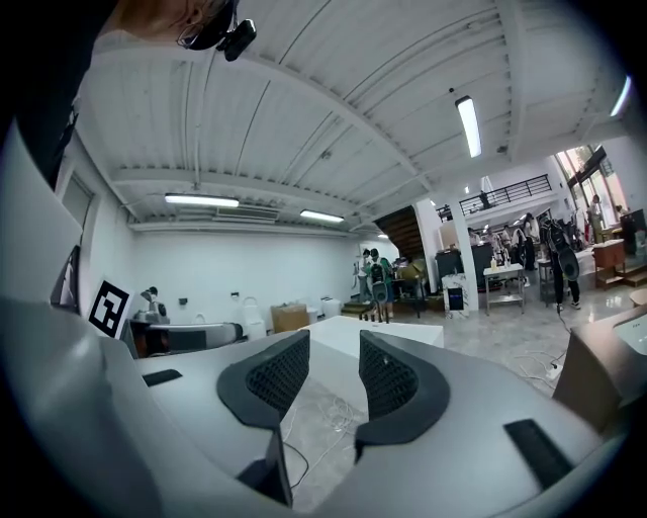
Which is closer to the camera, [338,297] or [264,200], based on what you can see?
[264,200]

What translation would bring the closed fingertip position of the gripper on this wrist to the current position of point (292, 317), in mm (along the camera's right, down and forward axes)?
(-795, 1225, 2918)

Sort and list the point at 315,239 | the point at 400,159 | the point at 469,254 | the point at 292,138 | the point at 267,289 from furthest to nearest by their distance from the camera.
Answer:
the point at 315,239 → the point at 267,289 → the point at 469,254 → the point at 400,159 → the point at 292,138

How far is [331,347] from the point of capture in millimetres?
1222

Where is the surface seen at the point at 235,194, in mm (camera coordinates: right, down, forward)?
(-1816, -1167, 2498)

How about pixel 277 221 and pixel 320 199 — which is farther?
pixel 277 221

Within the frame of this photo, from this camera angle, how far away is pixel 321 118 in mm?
1380

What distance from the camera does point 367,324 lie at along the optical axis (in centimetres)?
170.2

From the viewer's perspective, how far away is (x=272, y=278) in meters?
3.733

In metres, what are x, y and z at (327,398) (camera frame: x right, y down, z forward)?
(-0.038, 1.370, 1.159)

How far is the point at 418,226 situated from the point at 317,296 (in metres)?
3.757

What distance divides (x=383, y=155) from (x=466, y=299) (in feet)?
9.532

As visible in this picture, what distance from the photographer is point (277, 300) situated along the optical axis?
370.0 centimetres

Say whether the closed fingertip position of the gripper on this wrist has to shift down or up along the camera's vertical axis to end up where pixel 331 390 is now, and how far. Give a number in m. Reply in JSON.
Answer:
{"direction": "down", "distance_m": 1.284}

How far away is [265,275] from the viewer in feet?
11.930

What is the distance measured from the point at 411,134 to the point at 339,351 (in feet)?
9.039

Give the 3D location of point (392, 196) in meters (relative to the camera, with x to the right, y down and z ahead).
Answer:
(1.576, -1.520, 3.594)

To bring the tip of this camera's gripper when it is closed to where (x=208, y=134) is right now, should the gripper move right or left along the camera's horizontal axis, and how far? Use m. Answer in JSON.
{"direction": "left", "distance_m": 1.390}

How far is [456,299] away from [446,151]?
266.8cm

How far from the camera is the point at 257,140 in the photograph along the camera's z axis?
59.15 inches

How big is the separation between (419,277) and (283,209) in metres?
3.417

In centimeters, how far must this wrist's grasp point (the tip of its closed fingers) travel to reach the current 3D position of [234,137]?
224.0

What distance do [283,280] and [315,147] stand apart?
3.176m

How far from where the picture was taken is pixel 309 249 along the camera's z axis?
4.649m

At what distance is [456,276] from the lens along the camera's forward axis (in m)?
2.341

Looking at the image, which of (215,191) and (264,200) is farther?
(264,200)

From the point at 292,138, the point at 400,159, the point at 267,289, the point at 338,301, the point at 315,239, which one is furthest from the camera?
the point at 315,239
